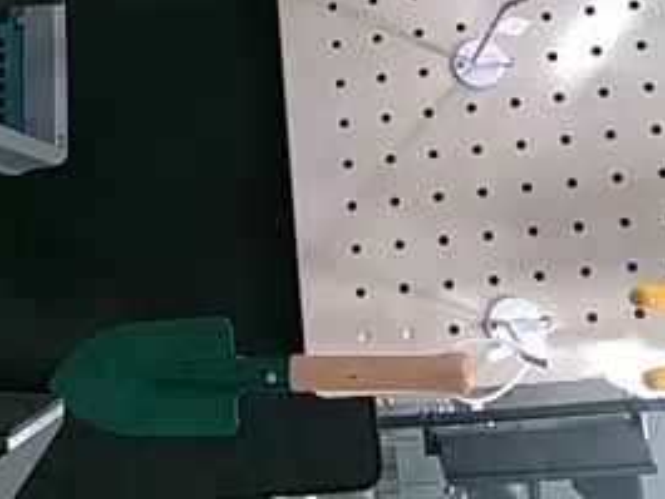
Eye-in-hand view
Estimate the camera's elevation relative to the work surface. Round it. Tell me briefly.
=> The camera is 39 cm above the work surface.
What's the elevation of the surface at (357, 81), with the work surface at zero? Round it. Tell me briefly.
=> Relative to the work surface, the height of the surface at (357, 81) is 2 cm.
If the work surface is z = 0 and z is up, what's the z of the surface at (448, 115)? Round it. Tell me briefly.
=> Relative to the work surface, the height of the surface at (448, 115) is 2 cm.
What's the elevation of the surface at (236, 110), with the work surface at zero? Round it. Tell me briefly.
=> Relative to the work surface, the height of the surface at (236, 110) is 0 cm.
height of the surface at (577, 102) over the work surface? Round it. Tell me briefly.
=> Measured up from the work surface, the surface at (577, 102) is at 2 cm.
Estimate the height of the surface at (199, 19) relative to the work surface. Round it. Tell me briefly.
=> The surface at (199, 19) is 0 cm above the work surface.
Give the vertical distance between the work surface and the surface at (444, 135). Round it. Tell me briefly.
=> The surface at (444, 135) is 2 cm above the work surface.
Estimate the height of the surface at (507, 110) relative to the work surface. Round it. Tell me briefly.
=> Relative to the work surface, the height of the surface at (507, 110) is 2 cm.
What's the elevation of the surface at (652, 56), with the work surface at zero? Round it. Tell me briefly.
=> Measured up from the work surface, the surface at (652, 56) is at 2 cm.
